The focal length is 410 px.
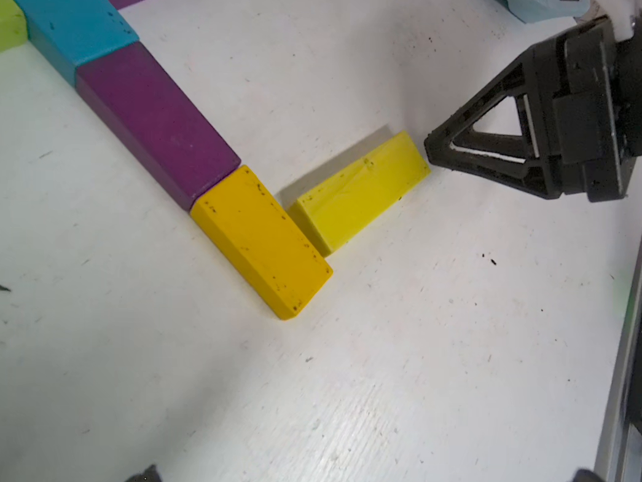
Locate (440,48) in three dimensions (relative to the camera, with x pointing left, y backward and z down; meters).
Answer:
(-0.090, -0.303, -0.132)

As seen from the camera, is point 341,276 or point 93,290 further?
point 341,276

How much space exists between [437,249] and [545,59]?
0.107 m

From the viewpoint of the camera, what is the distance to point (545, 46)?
18.4 centimetres

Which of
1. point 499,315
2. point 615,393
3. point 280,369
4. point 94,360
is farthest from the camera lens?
point 615,393

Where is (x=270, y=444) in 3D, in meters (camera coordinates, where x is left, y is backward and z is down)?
(0.020, -0.168, 0.078)

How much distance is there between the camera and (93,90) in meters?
0.167

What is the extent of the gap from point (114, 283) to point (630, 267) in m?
0.413

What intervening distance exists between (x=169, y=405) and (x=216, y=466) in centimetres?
2.8

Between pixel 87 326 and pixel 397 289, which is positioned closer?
pixel 87 326

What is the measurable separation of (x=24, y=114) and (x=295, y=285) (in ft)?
0.377

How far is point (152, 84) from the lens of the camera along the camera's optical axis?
0.580ft

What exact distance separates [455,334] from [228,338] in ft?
0.426

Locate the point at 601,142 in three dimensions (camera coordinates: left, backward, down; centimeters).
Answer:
(-12.8, -17.8, -4.2)

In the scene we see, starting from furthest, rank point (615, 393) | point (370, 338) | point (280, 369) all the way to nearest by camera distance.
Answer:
point (615, 393), point (370, 338), point (280, 369)

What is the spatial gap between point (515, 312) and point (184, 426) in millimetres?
208

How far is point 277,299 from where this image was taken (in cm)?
17.7

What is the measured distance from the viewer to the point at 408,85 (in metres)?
0.273

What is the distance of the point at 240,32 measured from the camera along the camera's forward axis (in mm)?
222

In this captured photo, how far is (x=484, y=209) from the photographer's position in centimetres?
27.5

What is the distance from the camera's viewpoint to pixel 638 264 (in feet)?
1.200

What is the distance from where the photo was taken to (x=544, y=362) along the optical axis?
0.856 ft

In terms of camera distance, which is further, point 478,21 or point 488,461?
point 478,21
